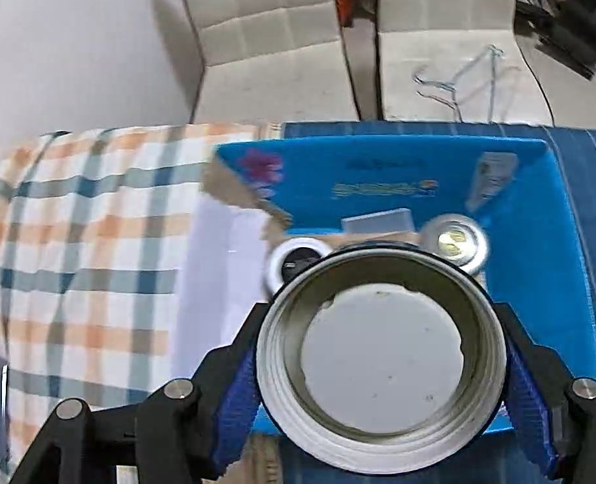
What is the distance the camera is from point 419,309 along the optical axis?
0.093 m

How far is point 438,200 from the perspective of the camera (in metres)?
0.389

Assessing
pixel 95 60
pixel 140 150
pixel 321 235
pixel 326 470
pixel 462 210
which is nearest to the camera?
pixel 326 470

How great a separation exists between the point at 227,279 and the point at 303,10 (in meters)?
0.828

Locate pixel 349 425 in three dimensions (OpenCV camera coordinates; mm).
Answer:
(11, 47, 93)

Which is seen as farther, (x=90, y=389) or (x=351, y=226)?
(x=90, y=389)

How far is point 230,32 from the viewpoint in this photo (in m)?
0.979

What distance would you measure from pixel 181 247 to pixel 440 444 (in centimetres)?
43.1

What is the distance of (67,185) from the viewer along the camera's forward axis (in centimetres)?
53.8

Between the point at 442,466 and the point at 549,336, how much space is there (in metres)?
0.164

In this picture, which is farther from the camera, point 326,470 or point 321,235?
point 321,235

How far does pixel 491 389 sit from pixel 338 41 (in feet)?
3.559

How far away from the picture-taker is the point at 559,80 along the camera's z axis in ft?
4.279

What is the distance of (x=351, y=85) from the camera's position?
36.33 inches

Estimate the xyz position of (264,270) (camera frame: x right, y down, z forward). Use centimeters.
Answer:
(-3.6, 3.1, 42.7)

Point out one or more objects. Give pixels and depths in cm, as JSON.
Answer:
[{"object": "check cloth", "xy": [71, 243], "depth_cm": 50.5}, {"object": "round metal lid", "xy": [382, 347], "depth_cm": 9.5}]

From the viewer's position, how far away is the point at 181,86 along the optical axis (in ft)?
4.032

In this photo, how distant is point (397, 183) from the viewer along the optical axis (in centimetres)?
38.2
